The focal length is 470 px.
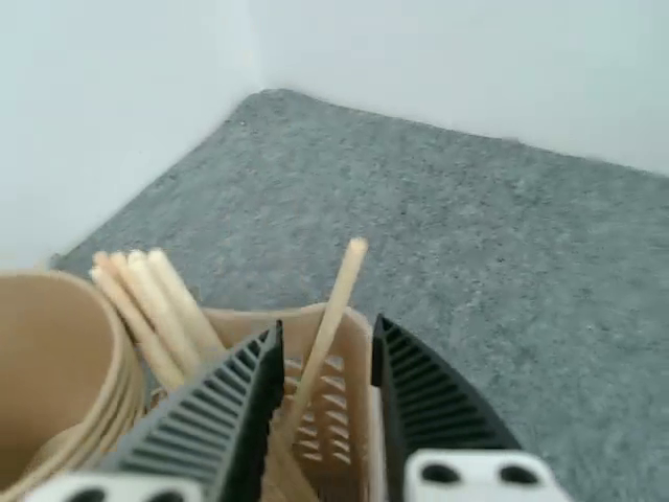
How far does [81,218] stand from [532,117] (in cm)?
47.6

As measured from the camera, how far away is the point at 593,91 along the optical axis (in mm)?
489

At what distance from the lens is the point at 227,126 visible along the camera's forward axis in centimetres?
62.3

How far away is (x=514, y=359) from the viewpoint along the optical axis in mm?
341

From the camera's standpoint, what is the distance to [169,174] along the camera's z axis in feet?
1.79

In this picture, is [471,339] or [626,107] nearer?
[471,339]

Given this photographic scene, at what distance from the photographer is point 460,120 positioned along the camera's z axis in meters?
0.56

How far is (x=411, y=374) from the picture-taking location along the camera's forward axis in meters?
0.10

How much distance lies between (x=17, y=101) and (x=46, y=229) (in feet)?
0.35

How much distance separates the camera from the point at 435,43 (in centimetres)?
51.6

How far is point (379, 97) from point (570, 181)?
9.31 inches

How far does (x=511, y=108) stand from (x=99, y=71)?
1.374 feet

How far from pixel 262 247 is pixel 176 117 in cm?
17.4

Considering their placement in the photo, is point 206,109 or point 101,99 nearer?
point 101,99

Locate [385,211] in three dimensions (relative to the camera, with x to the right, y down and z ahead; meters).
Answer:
(0.054, -0.040, 0.478)

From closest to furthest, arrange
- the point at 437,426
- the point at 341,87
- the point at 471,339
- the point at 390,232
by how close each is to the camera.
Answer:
the point at 437,426, the point at 471,339, the point at 390,232, the point at 341,87

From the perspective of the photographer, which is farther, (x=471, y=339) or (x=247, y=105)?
(x=247, y=105)

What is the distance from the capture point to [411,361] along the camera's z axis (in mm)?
104

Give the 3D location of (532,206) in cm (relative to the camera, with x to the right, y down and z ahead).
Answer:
(19.7, -4.3, 46.5)

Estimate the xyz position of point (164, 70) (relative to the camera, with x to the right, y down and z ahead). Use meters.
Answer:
(-0.164, -0.177, 0.467)

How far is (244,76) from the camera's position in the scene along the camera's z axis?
0.58m

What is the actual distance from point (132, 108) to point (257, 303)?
8.64 inches

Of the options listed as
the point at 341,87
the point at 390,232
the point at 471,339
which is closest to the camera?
the point at 471,339
